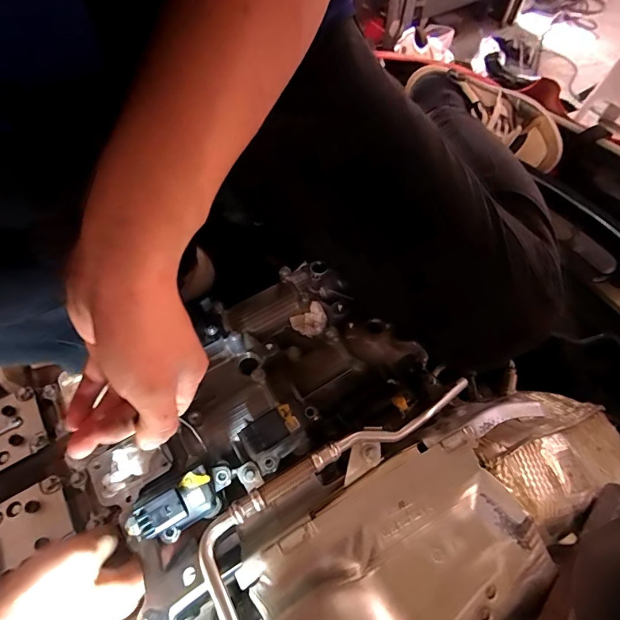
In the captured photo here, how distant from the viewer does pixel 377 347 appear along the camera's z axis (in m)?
0.45

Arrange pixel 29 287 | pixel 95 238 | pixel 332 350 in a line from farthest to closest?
pixel 332 350 > pixel 29 287 > pixel 95 238

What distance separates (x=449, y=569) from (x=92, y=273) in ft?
0.99

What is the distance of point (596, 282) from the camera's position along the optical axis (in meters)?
0.56

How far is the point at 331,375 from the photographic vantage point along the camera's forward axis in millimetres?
423

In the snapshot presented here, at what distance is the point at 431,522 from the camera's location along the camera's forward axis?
0.31m

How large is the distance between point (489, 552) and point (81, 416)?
11.80 inches

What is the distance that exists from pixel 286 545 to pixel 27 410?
281mm

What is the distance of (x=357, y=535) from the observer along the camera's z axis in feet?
1.00

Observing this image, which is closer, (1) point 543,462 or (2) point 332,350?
(1) point 543,462

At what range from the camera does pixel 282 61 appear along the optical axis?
0.22 meters

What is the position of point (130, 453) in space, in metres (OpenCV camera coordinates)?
(-0.159, 0.128, 0.365)

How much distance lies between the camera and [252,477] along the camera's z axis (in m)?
0.36

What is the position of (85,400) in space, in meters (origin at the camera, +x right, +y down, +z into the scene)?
(-0.146, 0.059, 0.268)

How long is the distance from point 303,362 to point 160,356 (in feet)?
0.77

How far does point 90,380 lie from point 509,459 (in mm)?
335

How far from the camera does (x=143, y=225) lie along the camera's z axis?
0.20m

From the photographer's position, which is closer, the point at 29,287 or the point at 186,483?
the point at 29,287

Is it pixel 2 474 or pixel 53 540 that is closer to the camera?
pixel 53 540

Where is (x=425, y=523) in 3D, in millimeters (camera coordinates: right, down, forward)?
(86, 160, 307)

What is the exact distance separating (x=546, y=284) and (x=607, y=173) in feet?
1.68

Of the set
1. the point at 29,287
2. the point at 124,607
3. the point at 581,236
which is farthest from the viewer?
the point at 581,236

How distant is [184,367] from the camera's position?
0.783 ft
